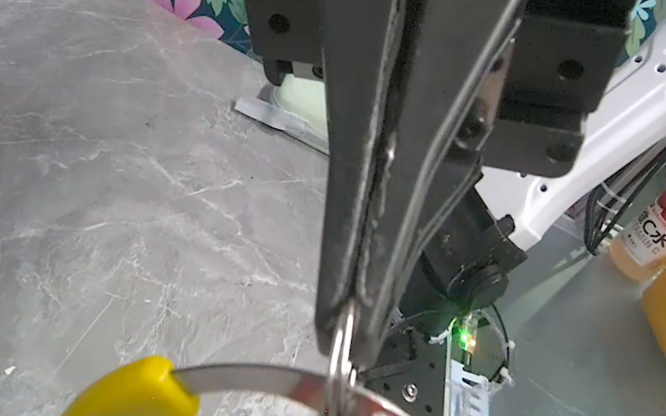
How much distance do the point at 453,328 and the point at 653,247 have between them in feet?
1.143

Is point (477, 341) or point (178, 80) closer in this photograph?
point (477, 341)

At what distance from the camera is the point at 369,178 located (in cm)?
10.6

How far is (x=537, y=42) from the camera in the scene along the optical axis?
0.138m

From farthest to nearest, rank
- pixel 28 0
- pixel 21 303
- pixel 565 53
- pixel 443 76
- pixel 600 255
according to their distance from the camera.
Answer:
pixel 600 255, pixel 28 0, pixel 21 303, pixel 565 53, pixel 443 76

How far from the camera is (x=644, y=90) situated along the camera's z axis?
40.2cm

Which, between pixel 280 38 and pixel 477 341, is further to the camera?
pixel 477 341

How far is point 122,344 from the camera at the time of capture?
0.414 metres

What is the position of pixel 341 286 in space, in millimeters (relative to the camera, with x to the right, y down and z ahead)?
(1, 13, 101)

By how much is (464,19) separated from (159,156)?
18.38 inches

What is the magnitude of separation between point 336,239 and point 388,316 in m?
0.019

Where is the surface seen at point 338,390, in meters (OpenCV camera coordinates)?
(0.001, 0.028, 0.097)

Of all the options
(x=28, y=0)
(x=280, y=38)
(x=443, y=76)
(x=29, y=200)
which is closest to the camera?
(x=443, y=76)

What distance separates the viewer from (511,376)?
1.800 ft

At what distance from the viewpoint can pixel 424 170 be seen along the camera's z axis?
0.349 feet

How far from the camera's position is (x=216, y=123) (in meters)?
0.599

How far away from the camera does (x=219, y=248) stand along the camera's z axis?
1.642ft

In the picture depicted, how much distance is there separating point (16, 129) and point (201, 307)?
222mm

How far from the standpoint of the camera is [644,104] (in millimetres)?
400

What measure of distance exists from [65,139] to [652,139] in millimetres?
489

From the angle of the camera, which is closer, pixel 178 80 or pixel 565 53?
pixel 565 53

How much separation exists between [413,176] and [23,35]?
0.580m

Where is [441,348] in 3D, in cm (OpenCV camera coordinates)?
(9.9, 11.6, 52.1)
